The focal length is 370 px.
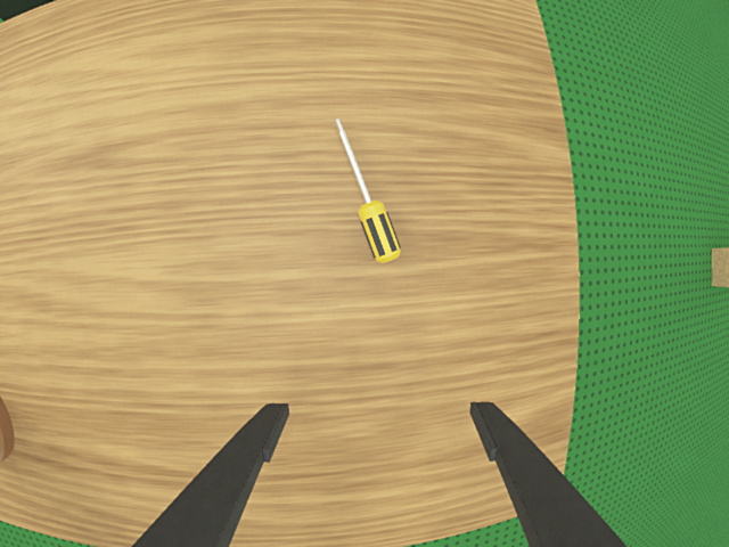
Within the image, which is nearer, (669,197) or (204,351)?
(204,351)

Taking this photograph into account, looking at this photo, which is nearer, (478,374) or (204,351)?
(204,351)

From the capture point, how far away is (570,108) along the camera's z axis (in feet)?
3.82

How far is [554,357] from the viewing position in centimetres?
29.2

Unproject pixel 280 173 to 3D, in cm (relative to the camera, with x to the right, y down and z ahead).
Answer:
(-5.8, -7.0, 25.0)

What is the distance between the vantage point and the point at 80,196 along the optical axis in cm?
22.2

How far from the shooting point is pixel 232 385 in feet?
0.81

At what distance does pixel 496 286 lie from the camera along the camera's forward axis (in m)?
0.28

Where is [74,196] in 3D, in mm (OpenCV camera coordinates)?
(-222, -59, 221)

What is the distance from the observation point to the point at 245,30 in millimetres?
241

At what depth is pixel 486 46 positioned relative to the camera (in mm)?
276

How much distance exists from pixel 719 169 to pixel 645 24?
91.0 cm

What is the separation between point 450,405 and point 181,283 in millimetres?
221

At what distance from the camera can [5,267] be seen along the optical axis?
0.21 metres

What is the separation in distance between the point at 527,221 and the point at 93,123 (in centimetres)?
35.9

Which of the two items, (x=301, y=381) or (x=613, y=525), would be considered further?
(x=613, y=525)

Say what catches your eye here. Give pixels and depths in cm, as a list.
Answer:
- screwdriver (373, 214): 24.3 cm

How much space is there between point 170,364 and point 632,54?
6.793ft
